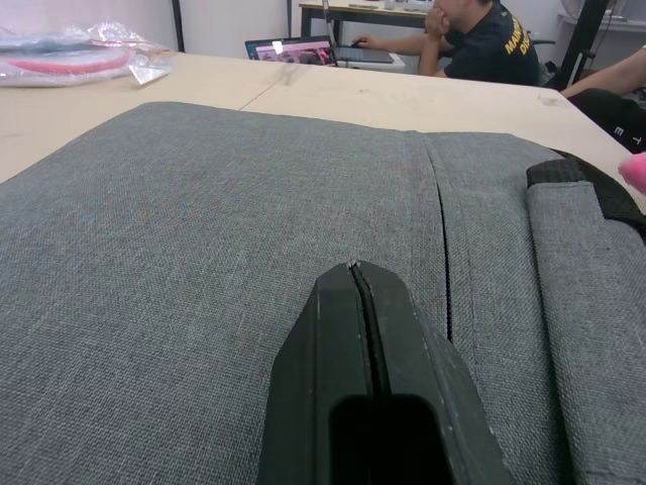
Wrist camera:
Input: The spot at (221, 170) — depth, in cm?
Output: 17.2 cm.
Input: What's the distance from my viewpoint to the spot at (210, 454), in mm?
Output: 74 mm.
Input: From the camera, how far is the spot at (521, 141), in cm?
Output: 23.3 cm.
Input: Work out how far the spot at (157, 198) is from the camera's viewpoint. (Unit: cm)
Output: 14.9 cm.
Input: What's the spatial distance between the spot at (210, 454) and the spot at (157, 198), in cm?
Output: 10.2 cm.
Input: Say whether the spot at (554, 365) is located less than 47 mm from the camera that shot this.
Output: No.
